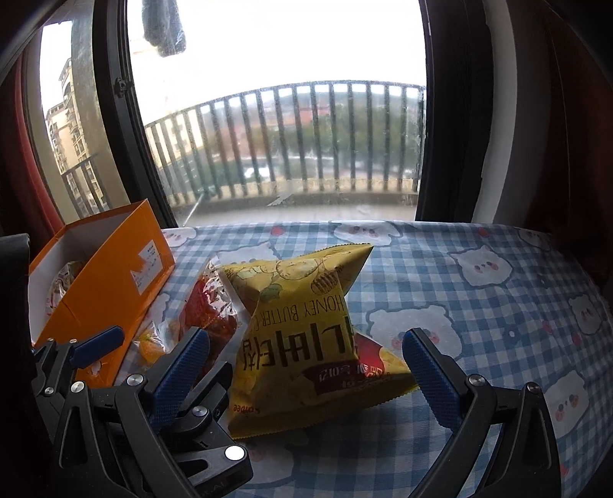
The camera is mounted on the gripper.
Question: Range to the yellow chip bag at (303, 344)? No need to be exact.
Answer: 143 mm

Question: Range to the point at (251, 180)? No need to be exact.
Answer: 568 mm

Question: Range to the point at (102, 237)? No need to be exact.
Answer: 297 mm

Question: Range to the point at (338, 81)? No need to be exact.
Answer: 380 mm

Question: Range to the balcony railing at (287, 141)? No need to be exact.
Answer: 492 mm

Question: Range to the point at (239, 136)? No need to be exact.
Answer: 490 mm

